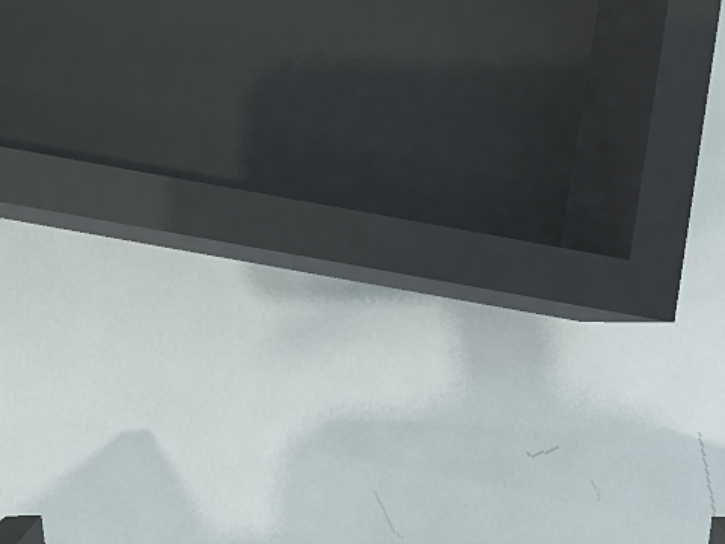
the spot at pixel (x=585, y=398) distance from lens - 12cm
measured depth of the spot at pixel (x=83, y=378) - 12cm
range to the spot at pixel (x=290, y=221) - 8cm
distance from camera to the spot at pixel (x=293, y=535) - 11cm
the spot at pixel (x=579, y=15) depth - 12cm
